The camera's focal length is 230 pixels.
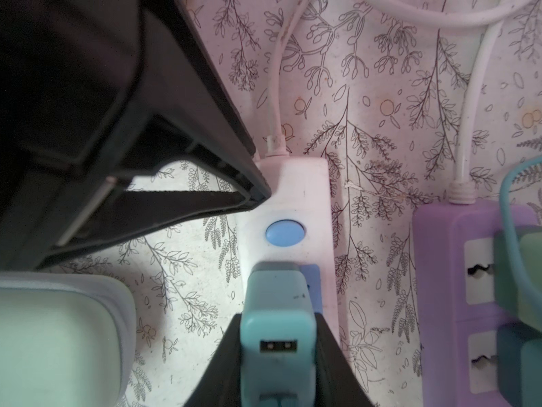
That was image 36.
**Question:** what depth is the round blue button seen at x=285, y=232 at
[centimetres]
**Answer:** Roughly 11.4 cm.

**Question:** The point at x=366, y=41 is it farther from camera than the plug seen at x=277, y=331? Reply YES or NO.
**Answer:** YES.

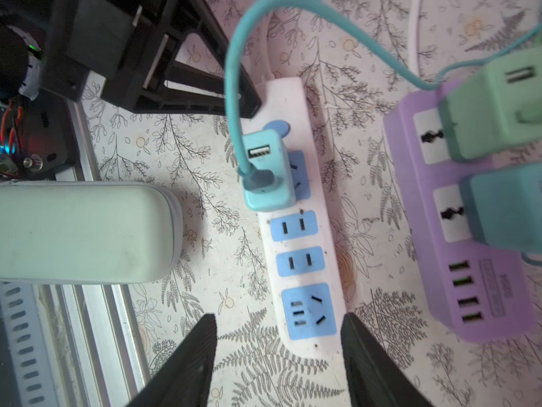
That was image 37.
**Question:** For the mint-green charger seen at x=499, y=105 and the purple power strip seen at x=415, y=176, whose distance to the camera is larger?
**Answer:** The purple power strip.

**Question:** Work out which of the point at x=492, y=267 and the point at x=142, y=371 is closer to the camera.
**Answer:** The point at x=492, y=267.

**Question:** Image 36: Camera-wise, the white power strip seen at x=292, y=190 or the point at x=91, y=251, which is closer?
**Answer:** The point at x=91, y=251.

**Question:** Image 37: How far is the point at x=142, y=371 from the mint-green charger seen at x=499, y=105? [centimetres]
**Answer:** Roughly 31.2 cm.

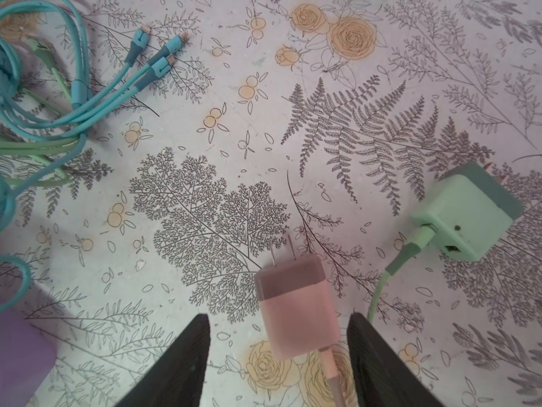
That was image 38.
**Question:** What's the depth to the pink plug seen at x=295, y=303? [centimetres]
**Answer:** Roughly 13.1 cm.

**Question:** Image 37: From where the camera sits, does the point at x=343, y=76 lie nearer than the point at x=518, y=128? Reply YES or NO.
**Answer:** NO.

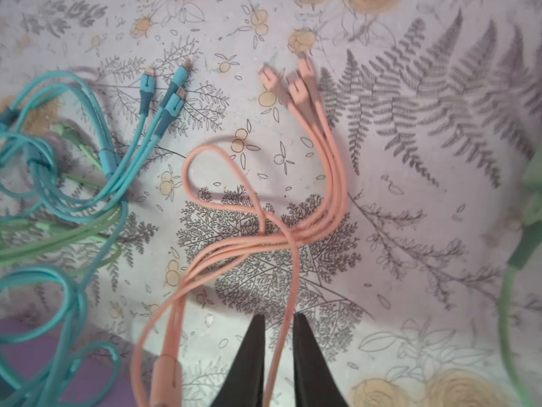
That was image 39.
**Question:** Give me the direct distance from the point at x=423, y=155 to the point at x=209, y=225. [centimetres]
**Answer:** Roughly 14.0 cm.

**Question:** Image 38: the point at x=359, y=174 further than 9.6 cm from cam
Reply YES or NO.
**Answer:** YES.

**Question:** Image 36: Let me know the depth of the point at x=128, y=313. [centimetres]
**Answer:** Roughly 13.4 cm.

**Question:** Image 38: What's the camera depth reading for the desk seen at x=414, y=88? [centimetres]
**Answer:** Roughly 17.6 cm.

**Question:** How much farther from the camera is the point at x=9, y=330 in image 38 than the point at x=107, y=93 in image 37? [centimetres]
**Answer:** 3.5 cm.

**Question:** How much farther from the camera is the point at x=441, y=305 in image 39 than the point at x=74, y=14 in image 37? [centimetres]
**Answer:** 3.7 cm.

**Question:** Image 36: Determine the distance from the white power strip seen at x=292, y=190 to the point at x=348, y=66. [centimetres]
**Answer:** Roughly 8.4 cm.

